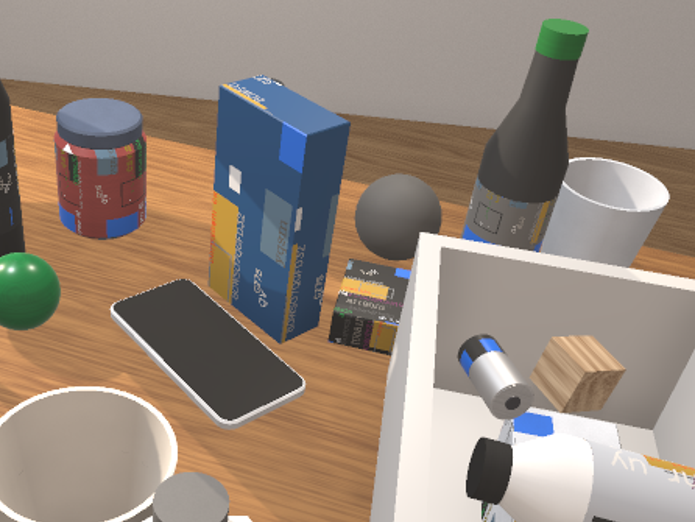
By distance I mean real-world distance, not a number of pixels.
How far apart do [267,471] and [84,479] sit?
0.411 ft

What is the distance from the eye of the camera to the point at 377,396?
23.57 inches

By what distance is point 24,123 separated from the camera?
868 mm

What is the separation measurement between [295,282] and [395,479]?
0.238m

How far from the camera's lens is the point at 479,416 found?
593 millimetres

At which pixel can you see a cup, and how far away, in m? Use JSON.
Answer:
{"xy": [74, 483], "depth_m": 0.439}

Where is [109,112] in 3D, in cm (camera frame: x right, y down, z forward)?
(-19.5, -12.2, 68.7)

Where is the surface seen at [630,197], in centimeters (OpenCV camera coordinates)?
(22.5, -5.0, 71.0)

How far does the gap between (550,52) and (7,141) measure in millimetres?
383

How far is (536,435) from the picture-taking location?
1.576ft

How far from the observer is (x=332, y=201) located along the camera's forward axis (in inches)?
23.19

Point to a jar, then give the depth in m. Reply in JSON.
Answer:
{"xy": [100, 167], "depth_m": 0.667}

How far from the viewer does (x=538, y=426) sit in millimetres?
487

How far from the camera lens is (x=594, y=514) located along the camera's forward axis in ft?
1.267

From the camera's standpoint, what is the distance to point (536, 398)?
605 mm

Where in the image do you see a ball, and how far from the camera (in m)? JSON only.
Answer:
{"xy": [19, 292], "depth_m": 0.565}
